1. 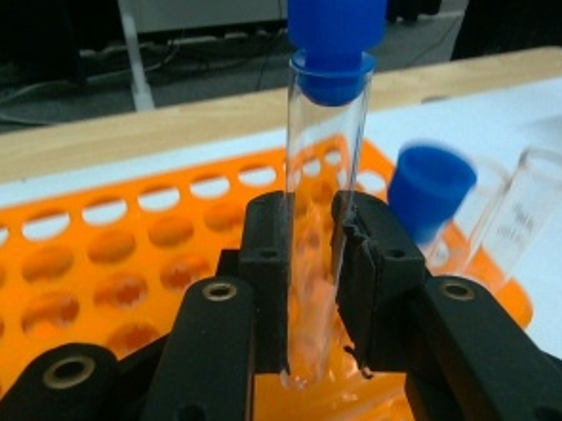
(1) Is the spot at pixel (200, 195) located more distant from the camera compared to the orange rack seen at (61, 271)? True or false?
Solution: True.
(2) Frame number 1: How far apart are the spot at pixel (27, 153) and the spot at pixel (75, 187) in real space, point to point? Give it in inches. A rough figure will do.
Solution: 4 inches.
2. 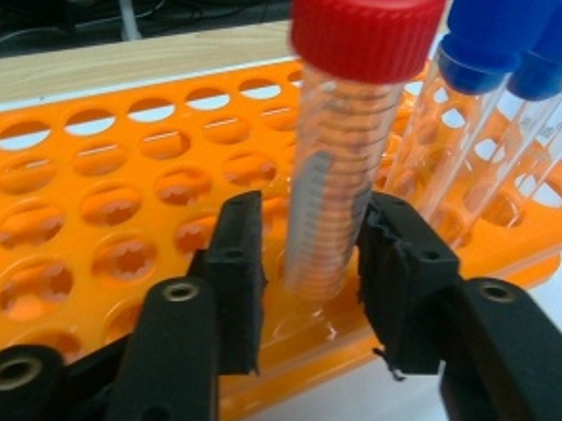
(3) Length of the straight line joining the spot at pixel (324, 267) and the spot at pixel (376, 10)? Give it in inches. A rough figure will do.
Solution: 2 inches.
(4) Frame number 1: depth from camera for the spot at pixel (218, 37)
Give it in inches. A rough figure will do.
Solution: 80 inches.
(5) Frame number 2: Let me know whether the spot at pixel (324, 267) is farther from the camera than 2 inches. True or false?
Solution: True.
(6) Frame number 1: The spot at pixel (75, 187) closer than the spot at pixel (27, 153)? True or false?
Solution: True.
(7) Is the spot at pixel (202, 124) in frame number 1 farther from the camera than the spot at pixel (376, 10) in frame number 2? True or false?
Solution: True.
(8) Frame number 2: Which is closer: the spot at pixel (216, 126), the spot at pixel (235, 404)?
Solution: The spot at pixel (235, 404).
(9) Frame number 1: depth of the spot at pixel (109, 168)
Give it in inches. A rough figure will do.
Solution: 11 inches.
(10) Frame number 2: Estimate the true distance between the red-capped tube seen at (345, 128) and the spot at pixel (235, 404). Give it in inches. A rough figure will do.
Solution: 3 inches.
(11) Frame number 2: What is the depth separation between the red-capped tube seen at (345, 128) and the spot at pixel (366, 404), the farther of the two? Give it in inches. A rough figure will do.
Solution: 3 inches.
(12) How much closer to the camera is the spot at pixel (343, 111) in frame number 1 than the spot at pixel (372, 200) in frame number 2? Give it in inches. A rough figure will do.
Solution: 1 inch.
